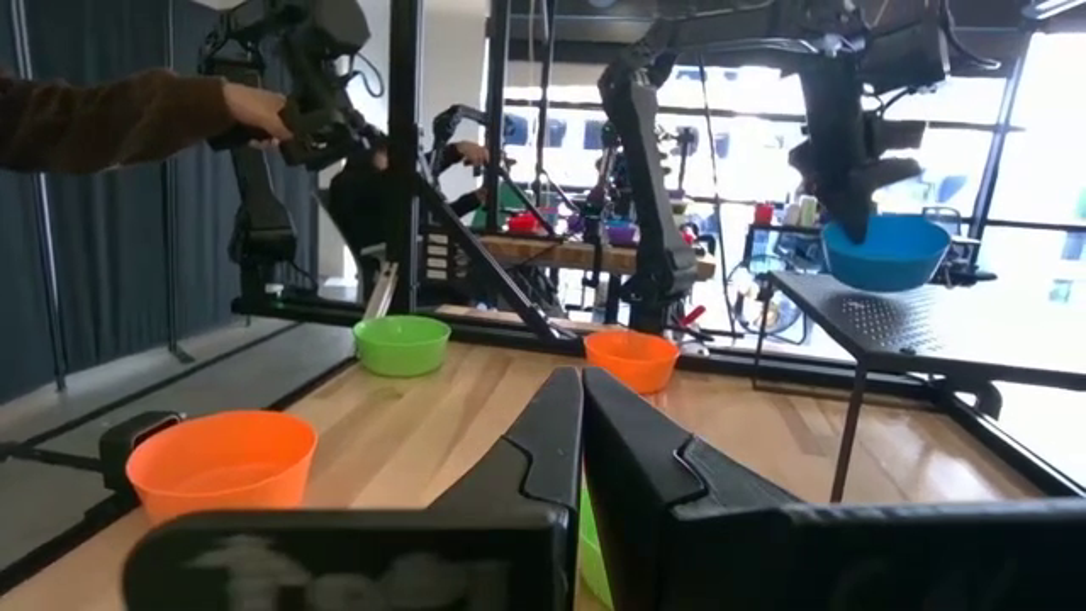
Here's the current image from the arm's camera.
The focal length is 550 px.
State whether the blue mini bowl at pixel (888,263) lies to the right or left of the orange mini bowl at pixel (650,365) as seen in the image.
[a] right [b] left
[a]
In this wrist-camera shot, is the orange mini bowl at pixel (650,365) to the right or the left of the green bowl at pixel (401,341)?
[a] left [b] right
[b]
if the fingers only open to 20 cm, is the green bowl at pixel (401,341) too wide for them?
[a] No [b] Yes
[a]
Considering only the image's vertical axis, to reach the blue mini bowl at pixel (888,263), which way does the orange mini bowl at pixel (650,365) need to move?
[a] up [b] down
[a]
